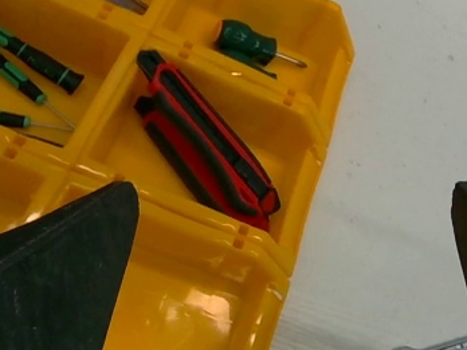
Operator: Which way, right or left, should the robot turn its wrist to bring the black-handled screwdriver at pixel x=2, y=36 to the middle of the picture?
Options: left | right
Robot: left
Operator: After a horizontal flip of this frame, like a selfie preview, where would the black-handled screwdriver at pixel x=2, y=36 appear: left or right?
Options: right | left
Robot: right
